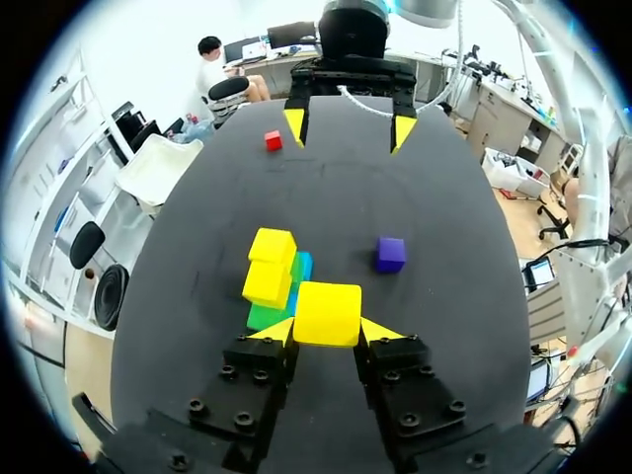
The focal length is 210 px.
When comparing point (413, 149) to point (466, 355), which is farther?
point (413, 149)

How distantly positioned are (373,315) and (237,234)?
8.70 inches

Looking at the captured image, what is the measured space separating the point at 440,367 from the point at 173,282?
386mm

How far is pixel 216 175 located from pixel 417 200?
0.386 metres

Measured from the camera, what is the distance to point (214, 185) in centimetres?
36.0

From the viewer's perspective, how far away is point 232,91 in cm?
110.4

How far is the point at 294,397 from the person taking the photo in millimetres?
178

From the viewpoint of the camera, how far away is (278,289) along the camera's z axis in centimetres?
15.5

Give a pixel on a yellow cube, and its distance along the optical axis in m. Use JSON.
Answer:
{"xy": [328, 313], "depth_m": 0.093}

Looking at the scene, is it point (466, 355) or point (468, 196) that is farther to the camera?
point (468, 196)

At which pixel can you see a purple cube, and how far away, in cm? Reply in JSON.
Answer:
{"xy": [390, 254], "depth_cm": 22.6}

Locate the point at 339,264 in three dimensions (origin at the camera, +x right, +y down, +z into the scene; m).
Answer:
(0.017, 0.028, 0.258)

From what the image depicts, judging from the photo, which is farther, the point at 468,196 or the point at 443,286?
the point at 468,196

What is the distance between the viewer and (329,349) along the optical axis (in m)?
0.206

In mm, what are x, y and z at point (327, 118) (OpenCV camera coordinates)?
(5, -307, 457)

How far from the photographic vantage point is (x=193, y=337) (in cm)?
21.4

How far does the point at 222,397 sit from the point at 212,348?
0.207m

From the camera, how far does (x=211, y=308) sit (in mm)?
235

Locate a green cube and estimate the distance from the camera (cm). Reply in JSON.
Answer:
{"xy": [264, 316], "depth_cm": 16.9}

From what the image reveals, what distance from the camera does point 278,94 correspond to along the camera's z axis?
2099 mm
